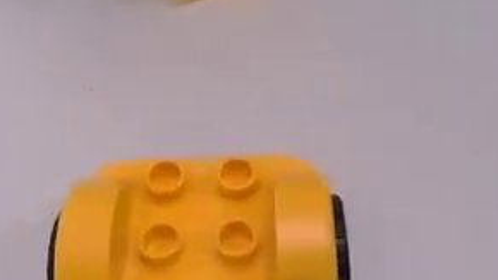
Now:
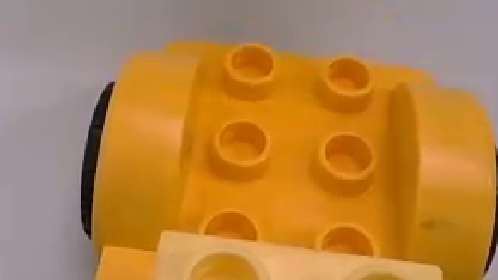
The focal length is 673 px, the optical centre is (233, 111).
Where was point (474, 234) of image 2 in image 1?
out of view
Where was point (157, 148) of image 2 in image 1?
[91, 259]
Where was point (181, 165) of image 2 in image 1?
[111, 267]
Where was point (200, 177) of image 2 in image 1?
[132, 270]
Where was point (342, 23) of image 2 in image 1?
[252, 111]
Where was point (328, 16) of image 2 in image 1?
[241, 107]
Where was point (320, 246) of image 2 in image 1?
out of view
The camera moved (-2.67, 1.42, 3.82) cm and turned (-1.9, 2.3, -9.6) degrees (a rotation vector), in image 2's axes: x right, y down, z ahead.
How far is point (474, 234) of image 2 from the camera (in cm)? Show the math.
Match in image 1: out of view, so can't triangulate
Estimated depth ~ 9.2 cm
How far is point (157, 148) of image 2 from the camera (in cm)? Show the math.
Match in image 1: (91, 259)
Lens distortion: small
With the camera's turn undone = (91, 259) rotated by (1.9, -2.3, 9.6) degrees = (43, 209)
Shift in x = 43 - 157 = -114 px
Pixels from centre = 43 - 233 = -190 px
Depth = (focal length * move right - pixels from centre * move ahead) / shift = (673 * (-2.67) - (-190) * 3.82) / (-114) = (-1796.91 - (-725.8)) / (-114) = -1071.11 / (-114) = 9.4 cm
